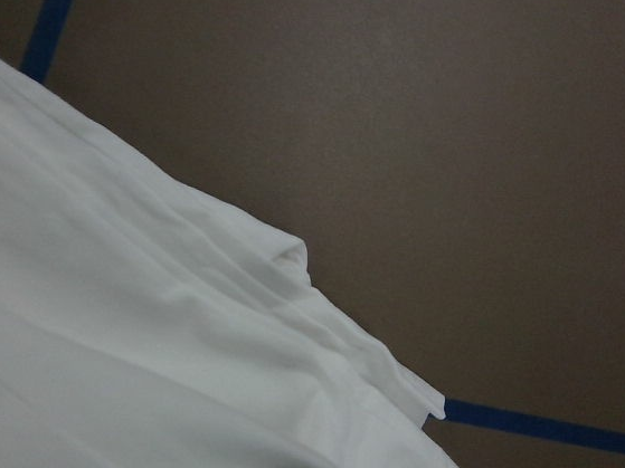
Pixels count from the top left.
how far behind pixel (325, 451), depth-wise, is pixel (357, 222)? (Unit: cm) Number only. 6
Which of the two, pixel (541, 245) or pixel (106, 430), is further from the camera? pixel (541, 245)
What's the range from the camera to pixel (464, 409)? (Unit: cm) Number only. 24
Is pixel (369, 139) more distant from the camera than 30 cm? No.
